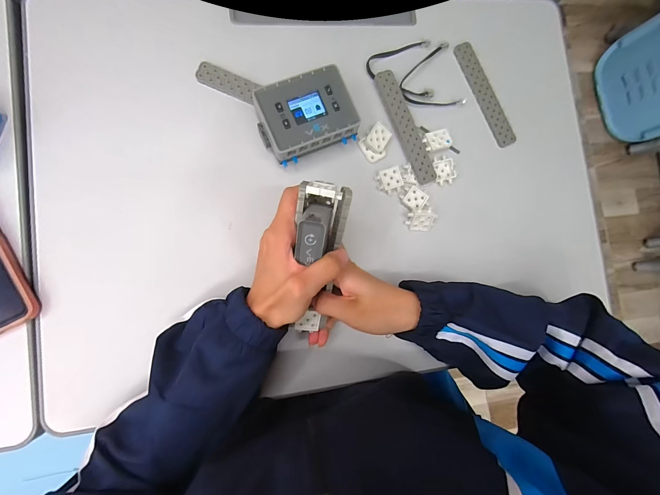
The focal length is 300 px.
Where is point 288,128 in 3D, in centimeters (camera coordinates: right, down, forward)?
(-4.5, -12.7, 31.4)

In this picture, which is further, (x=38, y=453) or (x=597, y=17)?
(x=597, y=17)

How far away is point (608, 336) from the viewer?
26.6 cm

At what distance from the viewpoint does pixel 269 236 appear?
25.6 cm

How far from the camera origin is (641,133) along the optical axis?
3.679 feet

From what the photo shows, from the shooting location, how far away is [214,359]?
0.847ft

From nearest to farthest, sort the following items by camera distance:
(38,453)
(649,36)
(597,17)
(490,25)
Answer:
(490,25)
(38,453)
(649,36)
(597,17)

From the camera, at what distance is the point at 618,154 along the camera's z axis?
1206 millimetres

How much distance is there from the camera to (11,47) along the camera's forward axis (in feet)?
1.042

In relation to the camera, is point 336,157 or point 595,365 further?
point 336,157

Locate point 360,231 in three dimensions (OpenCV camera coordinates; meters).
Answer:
(0.038, -0.020, 0.364)

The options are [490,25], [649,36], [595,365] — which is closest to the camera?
[595,365]

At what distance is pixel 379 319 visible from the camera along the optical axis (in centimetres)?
27.1

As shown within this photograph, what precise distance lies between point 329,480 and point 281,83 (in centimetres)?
34.8

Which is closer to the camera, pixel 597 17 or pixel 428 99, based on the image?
pixel 428 99

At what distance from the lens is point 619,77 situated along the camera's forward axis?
1.130m

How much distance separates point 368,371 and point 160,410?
0.217 metres

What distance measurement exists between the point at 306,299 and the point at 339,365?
0.472 ft

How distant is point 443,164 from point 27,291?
0.485 m

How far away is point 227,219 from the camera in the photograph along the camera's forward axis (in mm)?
343

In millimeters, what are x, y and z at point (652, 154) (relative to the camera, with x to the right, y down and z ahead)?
(1314, -378, 1201)

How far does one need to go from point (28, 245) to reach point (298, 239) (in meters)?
0.298

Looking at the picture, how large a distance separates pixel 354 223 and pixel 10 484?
773mm
